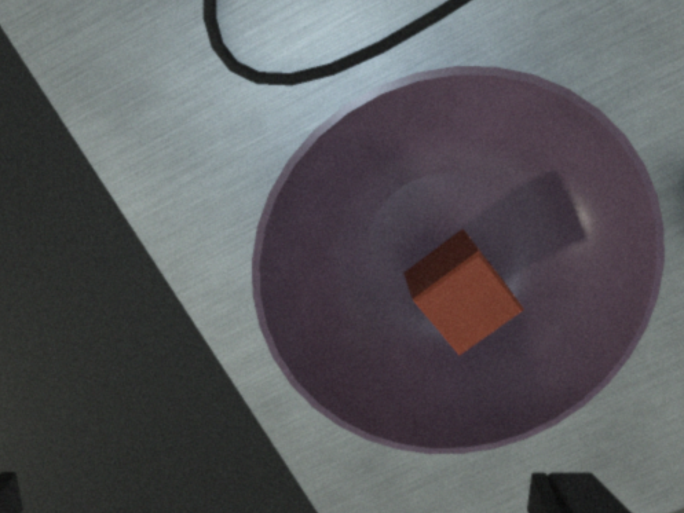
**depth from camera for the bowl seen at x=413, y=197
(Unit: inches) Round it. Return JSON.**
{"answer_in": 11}

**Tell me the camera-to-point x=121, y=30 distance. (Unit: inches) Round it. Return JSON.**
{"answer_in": 10}

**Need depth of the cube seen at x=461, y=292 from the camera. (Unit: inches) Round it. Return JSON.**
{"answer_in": 10}

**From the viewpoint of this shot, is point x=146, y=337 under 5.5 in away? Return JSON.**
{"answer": false}

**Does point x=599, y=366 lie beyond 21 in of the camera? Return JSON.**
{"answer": false}

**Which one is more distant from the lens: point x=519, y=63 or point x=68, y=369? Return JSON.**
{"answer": "point x=68, y=369"}

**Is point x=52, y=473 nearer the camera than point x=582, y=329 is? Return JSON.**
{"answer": false}

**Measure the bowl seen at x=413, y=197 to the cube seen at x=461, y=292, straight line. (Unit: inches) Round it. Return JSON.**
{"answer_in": 2}

